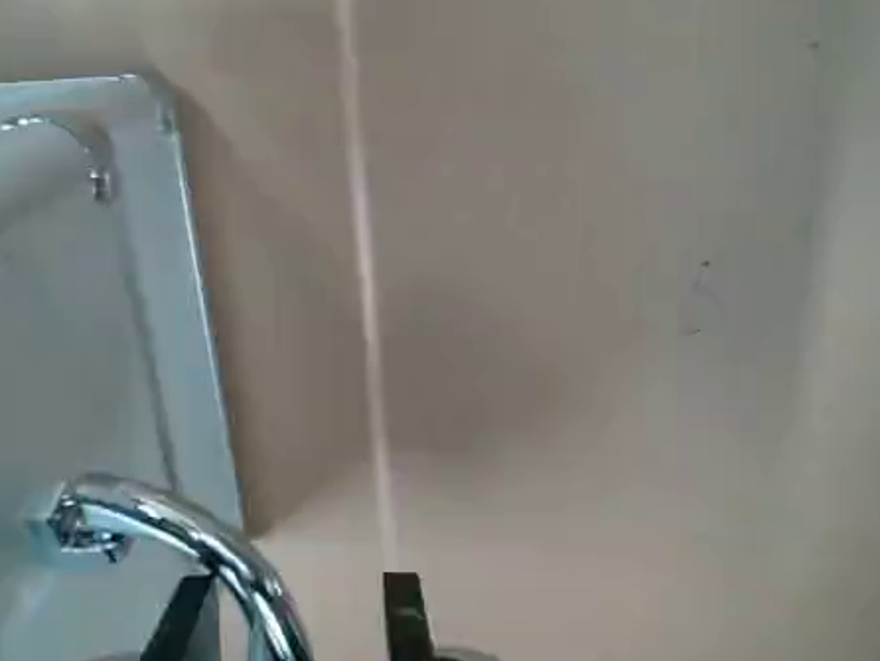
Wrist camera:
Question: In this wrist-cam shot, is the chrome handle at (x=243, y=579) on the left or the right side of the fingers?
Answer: It's left for the chrome handle at (x=243, y=579).

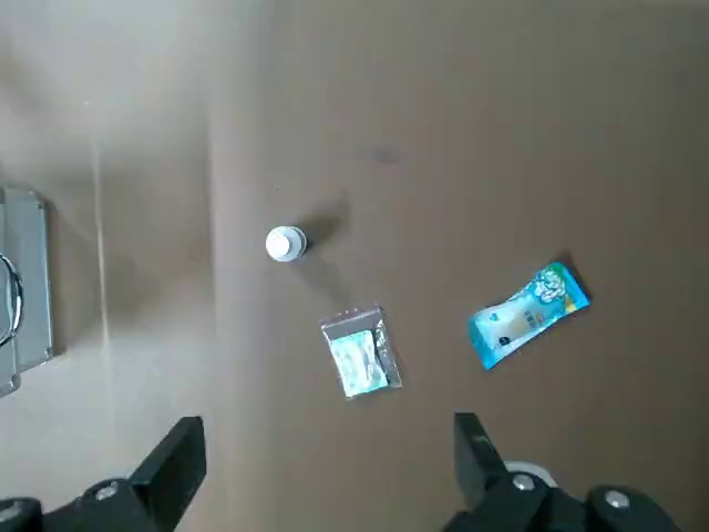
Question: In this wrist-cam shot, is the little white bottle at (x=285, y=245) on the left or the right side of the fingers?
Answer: It's left for the little white bottle at (x=285, y=245).

